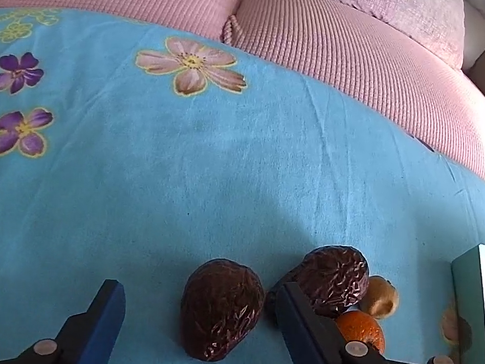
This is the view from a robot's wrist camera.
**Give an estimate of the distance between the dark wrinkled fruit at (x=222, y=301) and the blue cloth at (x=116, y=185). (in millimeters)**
83

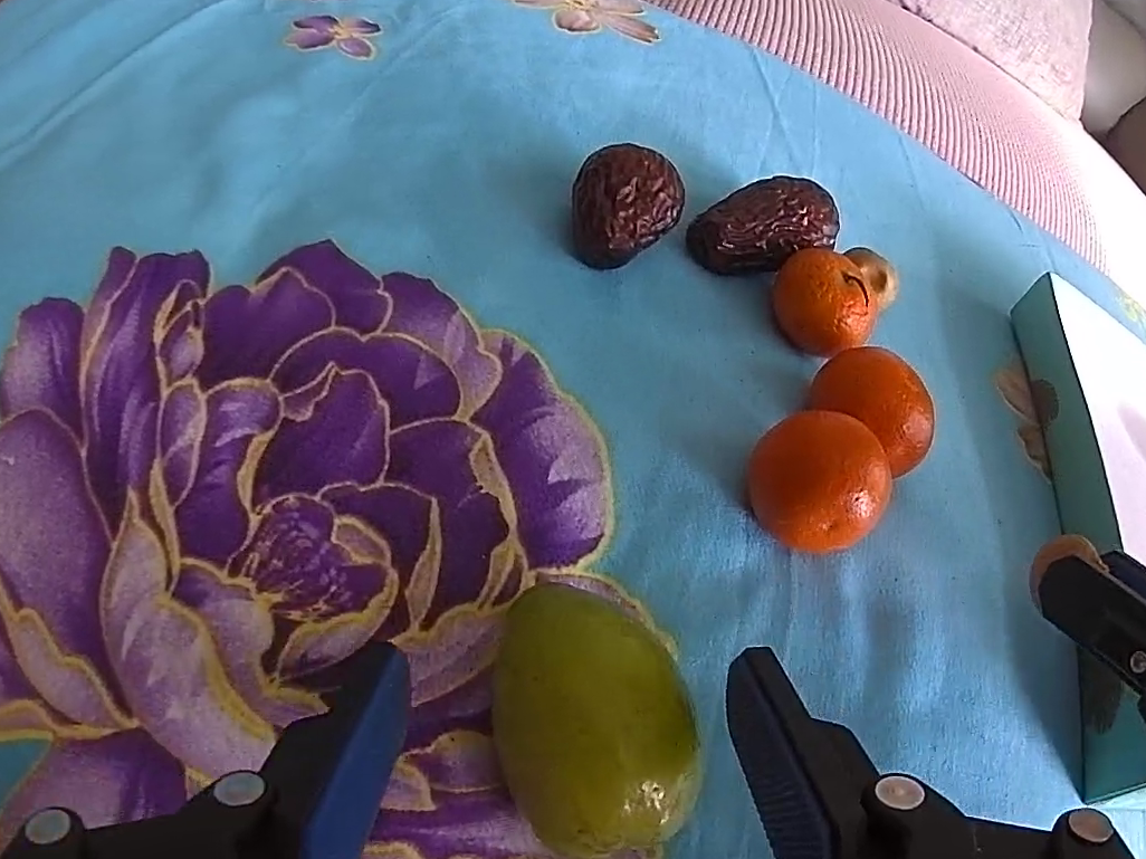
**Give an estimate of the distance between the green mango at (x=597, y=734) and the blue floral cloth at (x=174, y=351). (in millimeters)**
126

